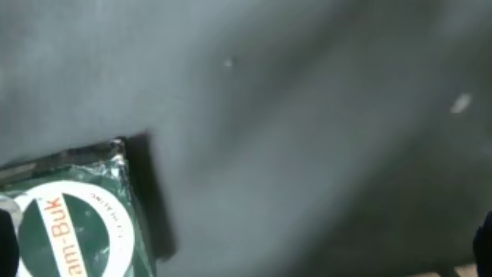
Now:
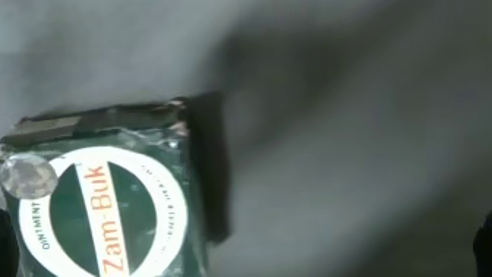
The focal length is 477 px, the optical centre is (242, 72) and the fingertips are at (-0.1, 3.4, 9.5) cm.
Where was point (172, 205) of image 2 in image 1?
[120, 225]
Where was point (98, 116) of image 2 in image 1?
[52, 159]
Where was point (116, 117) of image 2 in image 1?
[66, 157]
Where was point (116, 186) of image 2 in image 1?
[72, 214]
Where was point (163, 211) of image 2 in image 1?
[113, 231]
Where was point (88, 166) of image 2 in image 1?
[47, 199]
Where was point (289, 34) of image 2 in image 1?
[217, 71]
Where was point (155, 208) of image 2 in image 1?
[107, 229]
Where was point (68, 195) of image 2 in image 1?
[32, 227]
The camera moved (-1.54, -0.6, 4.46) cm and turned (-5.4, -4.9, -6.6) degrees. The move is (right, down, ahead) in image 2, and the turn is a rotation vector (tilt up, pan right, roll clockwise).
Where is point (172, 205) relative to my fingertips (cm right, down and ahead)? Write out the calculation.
Match in image 1: (120, 225)
Lens distortion: small
Without the rotation = (120, 225) rotated by (5.4, 4.9, 6.6) degrees = (151, 162)
Parallax in y = 162 - 205 = -43 px
Pixels from centre = 162 - 72 = 90 px
Depth = (focal length × move down - pixels from centre × move ahead) / parallax = (477 × (-0.6) - 90 × 4.46) / (-43) = (-286.2 - 401.4) / (-43) = -687.6 / (-43) = 16.0 cm
Right of the camera = (x - centre x) × depth / focal length = (172 - 242) × 16.0 / 477 = -2.3 cm
Down from the camera = (y - centre y) × depth / focal length = (205 - 72) × 16.0 / 477 = 4.5 cm
From the fingertips = (right, down, depth) - fingertips = (-2.3, 4.5, 16.0) - (-0.1, 3.4, 9.5) = (-2.2, 1.1, 6.5) cm
Between the fingers? no
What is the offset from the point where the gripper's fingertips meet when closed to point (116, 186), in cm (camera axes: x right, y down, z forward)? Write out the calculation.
Match in image 1: (72, 214)
Lens distortion: small
Without the rotation = (72, 214) rotated by (5.4, 4.9, 6.6) degrees = (108, 146)
Parallax in y = 146 - 186 = -40 px
Pixels from centre = 146 - 72 = 74 px
Depth = (focal length × move down - pixels from centre × move ahead) / parallax = (477 × (-0.6) - 74 × 4.46) / (-40) = (-286.2 - 330.04) / (-40) = -616.24 / (-40) = 15.4 cm
Right of the camera = (x - centre x) × depth / focal length = (116 - 242) × 15.4 / 477 = -4.1 cm
Down from the camera = (y - centre y) × depth / focal length = (186 - 72) × 15.4 / 477 = 3.7 cm
From the fingertips = (right, down, depth) - fingertips = (-4.1, 3.7, 15.4) - (-0.1, 3.4, 9.5) = (-4.0, 0.3, 5.9) cm
Between the fingers? no
